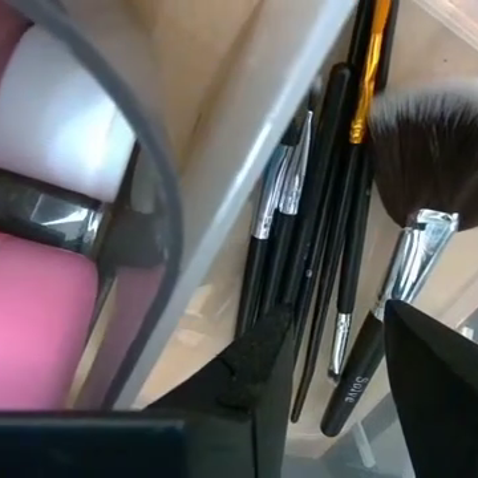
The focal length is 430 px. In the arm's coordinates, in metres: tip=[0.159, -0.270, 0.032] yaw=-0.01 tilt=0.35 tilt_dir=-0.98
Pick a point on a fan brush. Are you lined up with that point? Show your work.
Fan brush: at (464, 146)
Where the gripper would land: (312, 246)
Error right in the image: about 0.040 m
Error up in the image: about 0.032 m
Image right, in the arm's axes = (cos(yaw), sin(yaw)) = (cos(-0.01), sin(-0.01)) = (1.000, -0.010)
Image up, in the arm's axes = (-sin(yaw), cos(yaw)) = (0.010, 1.000)
Move = error right * image right + error up * image up = 0.040 * (1.000, -0.010) + 0.032 * (0.010, 1.000) = (0.040, 0.032) m
New position = tip + move = (0.159, -0.270) + (0.040, 0.032) = (0.199, -0.238) m
Distance to move = sqrt(0.040^2 + 0.032^2) = 0.051 m
Lined up (within 0.02 m)? 0.051 >= 0.02, so no
